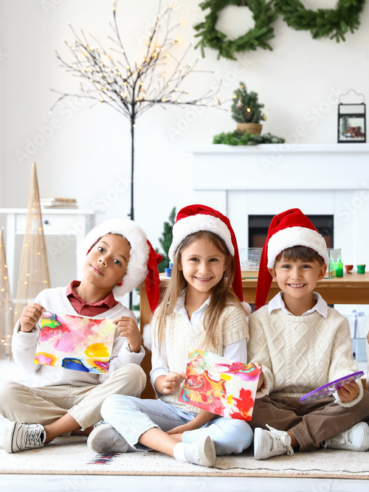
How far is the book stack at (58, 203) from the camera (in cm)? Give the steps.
Edges: (40, 202), (76, 203)
True span ≈ 22.8 cm
Span in pixels = √((76 − 40)² + (203 − 202)²) = 36 px
Focal length ≈ 630 px
Depth = focal length × true span ÷ span in pixels = 630 × 22.8 ÷ 36 = 399.0 cm
